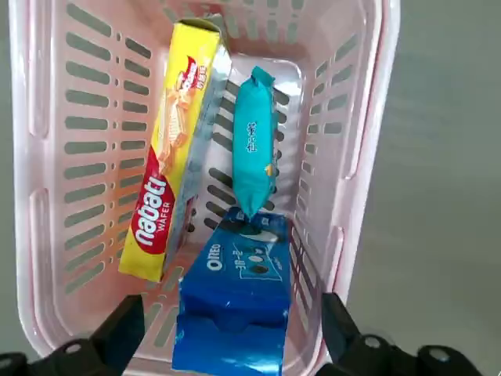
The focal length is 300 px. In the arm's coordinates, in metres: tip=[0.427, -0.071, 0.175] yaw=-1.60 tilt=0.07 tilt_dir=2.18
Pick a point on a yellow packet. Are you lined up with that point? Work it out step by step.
Yellow packet: at (167, 193)
Spot straight below the gripper: (234, 295)
Error right in the image ≈ -0.059 m
Error up in the image ≈ 0.040 m
Image right, in the arm's axes = (cos(yaw), sin(yaw)) = (cos(-1.60), sin(-1.60)) = (-0.029, -1.000)
Image up, in the arm's axes = (-sin(yaw), cos(yaw)) = (1.000, -0.029)
Move = error right × image right + error up × image up = -0.059 × (-0.029, -1.000) + 0.040 × (1.000, -0.029) = (0.042, 0.058) m
Target = tip + move = (0.427, -0.071) + (0.042, 0.058) = (0.469, -0.013) m
Distance to move = √(0.042² + 0.058²) = 0.072 m
Lined up (within 0.02 m)? 0.072 ≥ 0.02, so no
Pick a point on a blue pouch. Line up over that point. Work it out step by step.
Blue pouch: at (235, 314)
Spot straight below the gripper: (234, 295)
Error right in the image ≈ 0.000 m
Error up in the image ≈ -0.010 m
Image right, in the arm's axes = (cos(yaw), sin(yaw)) = (cos(-1.60), sin(-1.60)) = (-0.029, -1.000)
Image up, in the arm's axes = (-sin(yaw), cos(yaw)) = (1.000, -0.029)
Move = error right × image right + error up × image up = 0.000 × (-0.029, -1.000) + (-0.010) × (1.000, -0.029) = (-0.010, 0.000) m
Target = tip + move = (0.427, -0.071) + (-0.010, 0.000) = (0.417, -0.071) m
Distance to move = √((-0.010)² + 0.000²) = 0.010 m
Already lined up (within 0.02 m)? 0.010 < 0.02, so yes
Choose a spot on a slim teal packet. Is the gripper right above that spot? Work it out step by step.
Slim teal packet: at (256, 153)
Spot straight below the gripper: (234, 295)
Error right in the image ≈ 0.005 m
Error up in the image ≈ 0.068 m
Image right, in the arm's axes = (cos(yaw), sin(yaw)) = (cos(-1.60), sin(-1.60)) = (-0.029, -1.000)
Image up, in the arm's axes = (-sin(yaw), cos(yaw)) = (1.000, -0.029)
Move = error right × image right + error up × image up = 0.005 × (-0.029, -1.000) + 0.068 × (1.000, -0.029) = (0.068, -0.007) m
Target = tip + move = (0.427, -0.071) + (0.068, -0.007) = (0.495, -0.078) m
Distance to move = √(0.068² + (-0.007)²) = 0.068 m
Lined up (within 0.02 m)? 0.068 ≥ 0.02, so no
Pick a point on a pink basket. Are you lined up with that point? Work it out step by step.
Pink basket: at (46, 157)
Spot straight below the gripper: (234, 295)
Error right in the image ≈ -0.117 m
Error up in the image ≈ 0.070 m
Image right, in the arm's axes = (cos(yaw), sin(yaw)) = (cos(-1.60), sin(-1.60)) = (-0.029, -1.000)
Image up, in the arm's axes = (-sin(yaw), cos(yaw)) = (1.000, -0.029)
Move = error right × image right + error up × image up = -0.117 × (-0.029, -1.000) + 0.070 × (1.000, -0.029) = (0.073, 0.115) m
Target = tip + move = (0.427, -0.071) + (0.073, 0.115) = (0.500, 0.044) m
Distance to move = √(0.073² + 0.115²) = 0.136 m
Lined up (within 0.02 m)? 0.136 ≥ 0.02, so no
